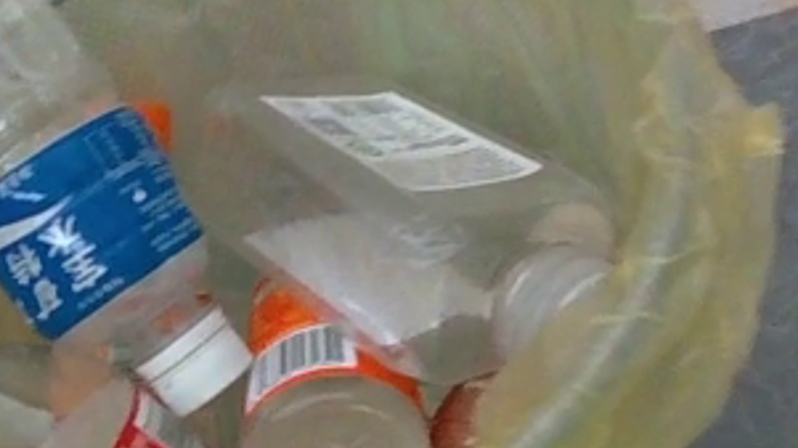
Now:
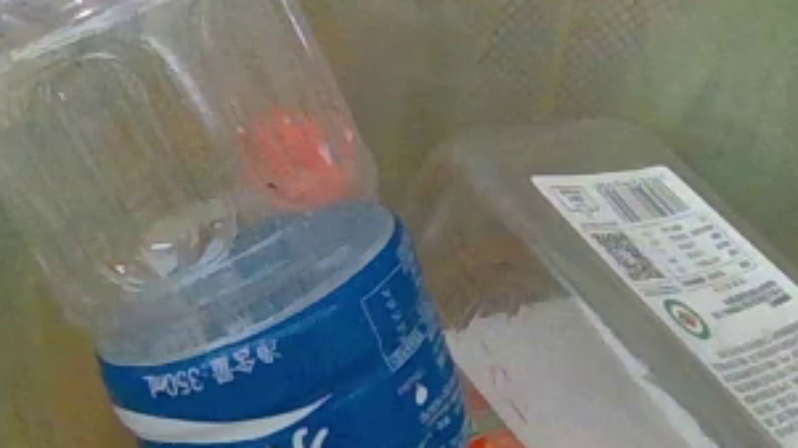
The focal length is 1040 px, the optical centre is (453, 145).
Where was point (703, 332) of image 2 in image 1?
[377, 154]
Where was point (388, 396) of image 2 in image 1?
[112, 194]
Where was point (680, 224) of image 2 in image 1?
[390, 116]
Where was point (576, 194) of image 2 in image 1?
[300, 104]
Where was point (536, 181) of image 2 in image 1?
[266, 98]
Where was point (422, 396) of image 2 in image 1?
[141, 196]
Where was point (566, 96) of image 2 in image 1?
[311, 65]
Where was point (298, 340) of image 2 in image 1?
[46, 163]
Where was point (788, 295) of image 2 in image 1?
[467, 140]
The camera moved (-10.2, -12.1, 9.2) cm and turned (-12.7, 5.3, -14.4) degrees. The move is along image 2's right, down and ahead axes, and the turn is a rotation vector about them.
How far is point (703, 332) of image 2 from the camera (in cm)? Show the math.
In image 1: (377, 154)
Lens distortion: small
Corrected for the turn = (377, 154) rotated by (12.7, -5.3, 14.4) degrees = (307, -111)
Shift in y = -111 - 332 = -443 px
Pixels from centre = -111 - 145 = -256 px
Depth = (focal length * move down - pixels from centre * move ahead) / shift = (1040 * (-12.1) - (-256) * 9.2) / (-443) = (-12584 - (-2355.2)) / (-443) = -10228.8 / (-443) = 23.1 cm
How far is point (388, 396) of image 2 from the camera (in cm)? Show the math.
In image 1: (112, 194)
Lens distortion: small
Corrected for the turn = (112, 194) rotated by (12.7, -5.3, 14.4) degrees = (21, -144)
Shift in y = -144 - 396 = -540 px
Pixels from centre = -144 - 145 = -289 px
Depth = (focal length * move down - pixels from centre * move ahead) / shift = (1040 * (-12.1) - (-289) * 9.2) / (-540) = (-12584 - (-2658.8)) / (-540) = -9925.2 / (-540) = 18.4 cm
